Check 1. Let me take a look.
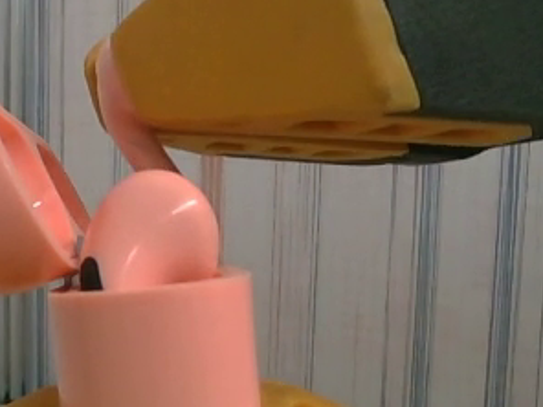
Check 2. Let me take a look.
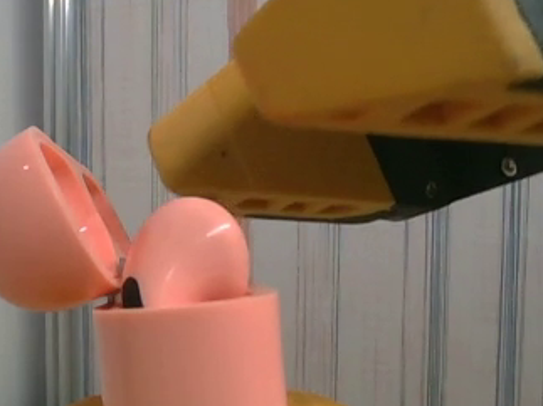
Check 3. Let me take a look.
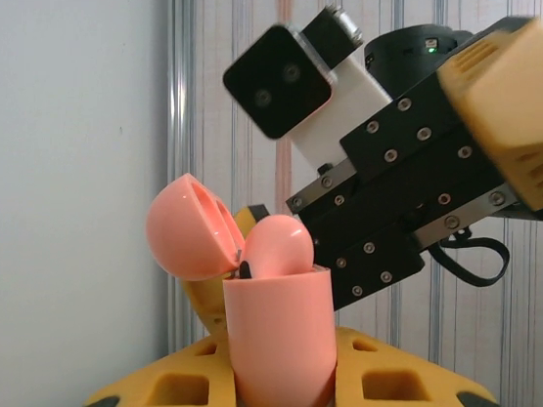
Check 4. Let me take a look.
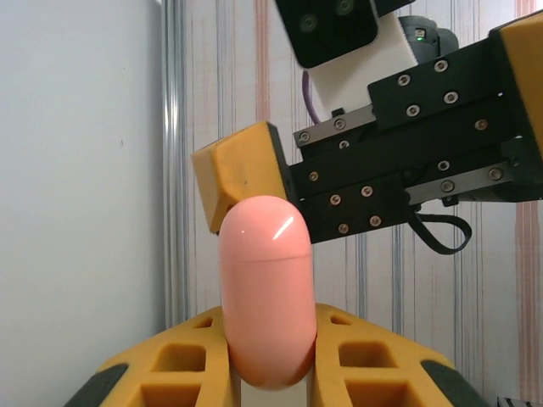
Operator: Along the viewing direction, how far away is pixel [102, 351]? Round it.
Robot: 29 in
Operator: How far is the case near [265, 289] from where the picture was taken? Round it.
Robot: 3 in
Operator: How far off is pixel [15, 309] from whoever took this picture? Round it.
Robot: 22 in
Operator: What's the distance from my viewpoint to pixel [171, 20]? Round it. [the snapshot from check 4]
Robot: 34 in
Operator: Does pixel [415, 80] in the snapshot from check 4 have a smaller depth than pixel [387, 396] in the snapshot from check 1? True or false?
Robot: true
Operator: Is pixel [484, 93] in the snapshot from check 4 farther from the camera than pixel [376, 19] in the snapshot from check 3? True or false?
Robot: false
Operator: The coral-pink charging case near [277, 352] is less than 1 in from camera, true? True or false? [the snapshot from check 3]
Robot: false
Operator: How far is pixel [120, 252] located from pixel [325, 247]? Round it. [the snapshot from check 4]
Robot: 19 in
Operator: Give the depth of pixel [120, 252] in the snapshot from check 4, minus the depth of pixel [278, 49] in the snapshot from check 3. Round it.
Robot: 24 in
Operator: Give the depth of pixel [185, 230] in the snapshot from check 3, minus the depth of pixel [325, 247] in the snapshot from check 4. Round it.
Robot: -26 in
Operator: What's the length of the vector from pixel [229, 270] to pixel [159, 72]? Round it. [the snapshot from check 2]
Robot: 30 in
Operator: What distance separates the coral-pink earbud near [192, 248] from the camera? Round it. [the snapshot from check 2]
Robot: 3 in
